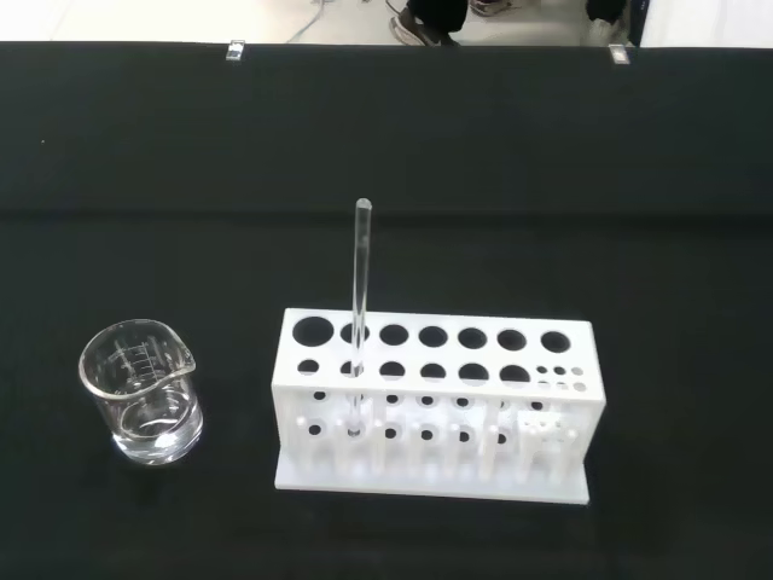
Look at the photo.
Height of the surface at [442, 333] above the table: 3.2 inches
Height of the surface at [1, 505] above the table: 0.0 inches
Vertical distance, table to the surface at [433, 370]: 3.2 inches
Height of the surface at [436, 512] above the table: 0.0 inches
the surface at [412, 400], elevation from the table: 2.9 inches
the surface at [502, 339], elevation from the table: 3.2 inches
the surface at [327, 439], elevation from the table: 1.3 inches
